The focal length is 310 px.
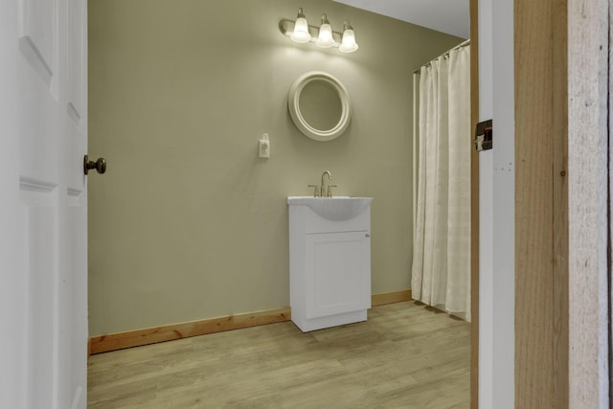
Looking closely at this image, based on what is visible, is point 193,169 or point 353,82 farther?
point 353,82

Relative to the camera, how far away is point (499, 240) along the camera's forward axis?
55 centimetres

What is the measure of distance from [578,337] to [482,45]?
0.63 m

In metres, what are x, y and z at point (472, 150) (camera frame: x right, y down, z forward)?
(0.39, -0.13, 0.72)

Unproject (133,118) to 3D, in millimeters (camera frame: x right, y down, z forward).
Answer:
(-1053, -525, 1865)

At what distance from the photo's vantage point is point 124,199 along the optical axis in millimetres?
1847

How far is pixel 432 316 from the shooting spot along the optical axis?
227 centimetres

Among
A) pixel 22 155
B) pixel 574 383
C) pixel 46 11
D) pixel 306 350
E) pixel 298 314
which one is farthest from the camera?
pixel 298 314

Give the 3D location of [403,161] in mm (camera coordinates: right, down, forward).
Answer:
(857, -380, 2697)

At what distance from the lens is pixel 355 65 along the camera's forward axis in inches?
97.7

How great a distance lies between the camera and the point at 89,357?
67.4 inches

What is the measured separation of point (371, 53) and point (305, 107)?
0.78 metres

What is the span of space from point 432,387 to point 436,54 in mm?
2683

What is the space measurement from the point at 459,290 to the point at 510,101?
205 centimetres

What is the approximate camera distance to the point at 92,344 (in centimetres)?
174

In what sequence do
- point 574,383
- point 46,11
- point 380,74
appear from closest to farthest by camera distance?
point 574,383 → point 46,11 → point 380,74

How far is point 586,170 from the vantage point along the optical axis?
33 cm

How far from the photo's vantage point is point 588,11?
1.10 ft

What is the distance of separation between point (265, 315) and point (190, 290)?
0.55 m

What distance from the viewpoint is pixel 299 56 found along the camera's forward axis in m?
2.30

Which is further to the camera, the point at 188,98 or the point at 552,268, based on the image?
the point at 188,98

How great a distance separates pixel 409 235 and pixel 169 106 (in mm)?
2143

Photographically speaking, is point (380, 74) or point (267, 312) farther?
point (380, 74)
